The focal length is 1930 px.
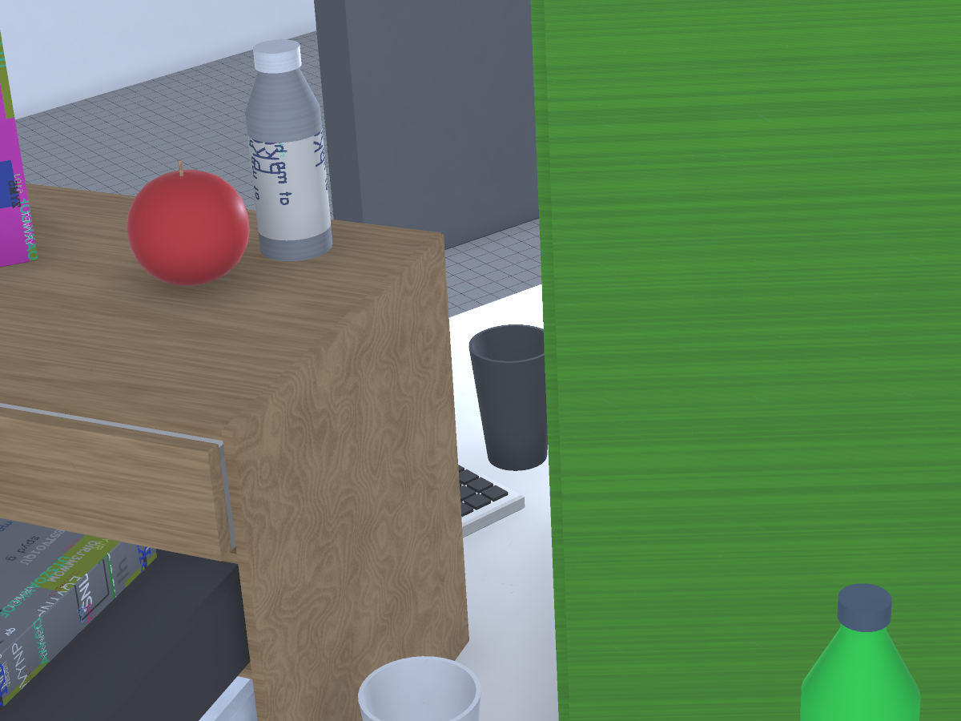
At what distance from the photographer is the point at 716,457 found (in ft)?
3.883

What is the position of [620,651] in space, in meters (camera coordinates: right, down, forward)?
(0.090, 0.188, 1.250)

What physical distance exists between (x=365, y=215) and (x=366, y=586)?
2.400 metres

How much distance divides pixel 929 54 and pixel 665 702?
0.460m

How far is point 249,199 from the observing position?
4068 millimetres

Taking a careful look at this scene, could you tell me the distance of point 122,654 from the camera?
1.161 m

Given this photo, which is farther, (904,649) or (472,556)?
(472,556)

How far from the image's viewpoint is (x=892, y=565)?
1.215 m

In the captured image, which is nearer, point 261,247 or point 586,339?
point 586,339

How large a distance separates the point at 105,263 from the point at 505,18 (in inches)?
97.18

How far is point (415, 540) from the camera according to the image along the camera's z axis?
4.370 feet

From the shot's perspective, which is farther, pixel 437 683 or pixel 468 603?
pixel 468 603

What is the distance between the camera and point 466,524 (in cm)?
158.1

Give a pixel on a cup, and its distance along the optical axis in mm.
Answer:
(512, 394), 1638 mm

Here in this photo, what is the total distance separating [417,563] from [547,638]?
16.1cm

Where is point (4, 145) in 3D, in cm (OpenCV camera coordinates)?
(-31.1, -14.0, 126.2)

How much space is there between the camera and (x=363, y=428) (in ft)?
4.035

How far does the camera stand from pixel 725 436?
3.861 feet
